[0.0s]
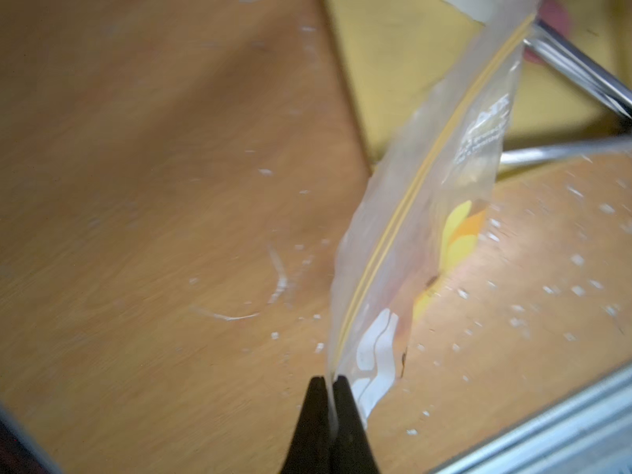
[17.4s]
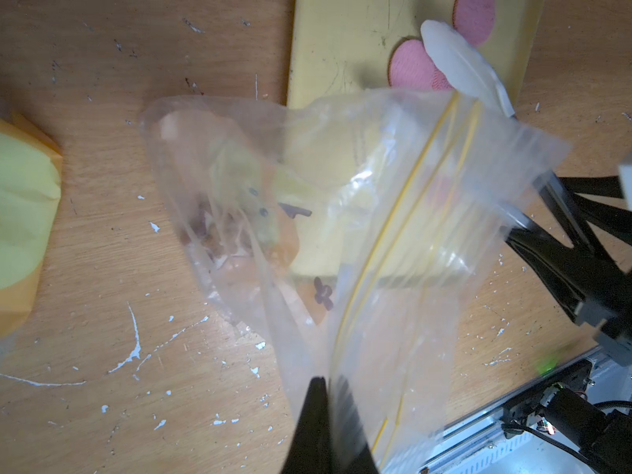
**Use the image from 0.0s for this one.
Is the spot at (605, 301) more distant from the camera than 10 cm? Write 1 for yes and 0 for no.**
1

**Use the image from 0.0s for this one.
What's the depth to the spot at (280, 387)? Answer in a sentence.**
The distance from the camera to the spot at (280, 387) is 27.2 cm.

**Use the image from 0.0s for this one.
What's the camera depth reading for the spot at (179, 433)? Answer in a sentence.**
The distance between the lens and the spot at (179, 433) is 28.1 cm.

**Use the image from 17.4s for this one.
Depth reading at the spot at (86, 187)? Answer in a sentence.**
The estimated depth of the spot at (86, 187) from the camera is 17.7 cm.

